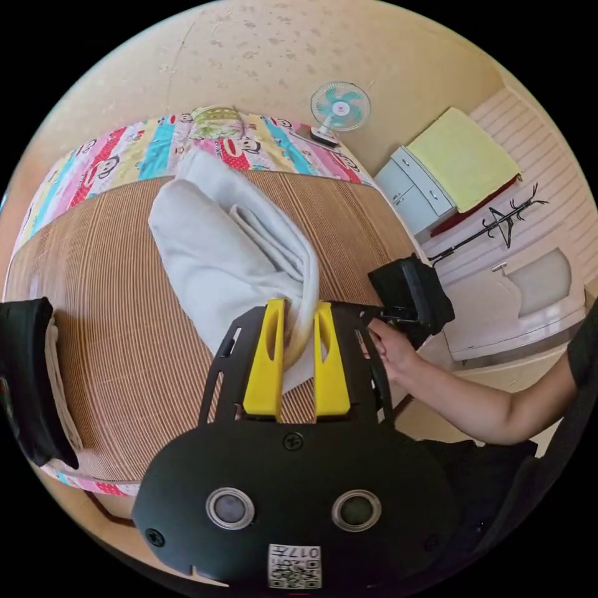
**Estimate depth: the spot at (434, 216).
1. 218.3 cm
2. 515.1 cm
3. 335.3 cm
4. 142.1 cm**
4

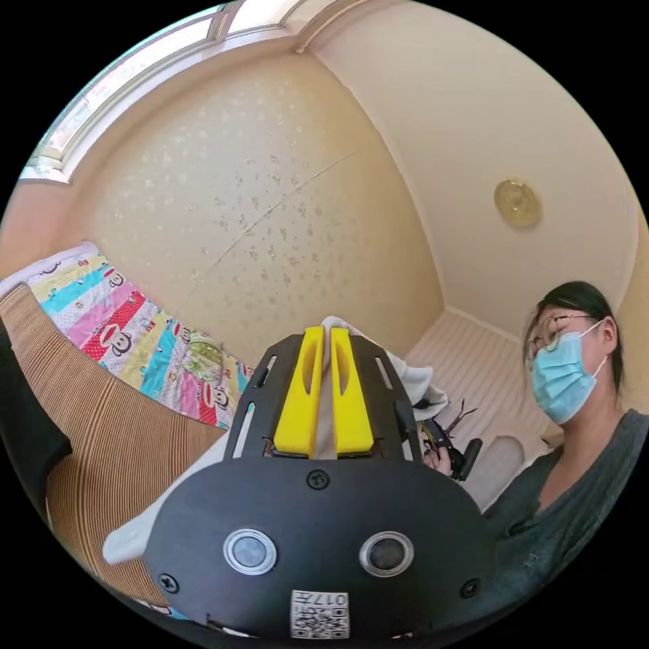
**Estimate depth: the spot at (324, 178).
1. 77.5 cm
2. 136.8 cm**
2

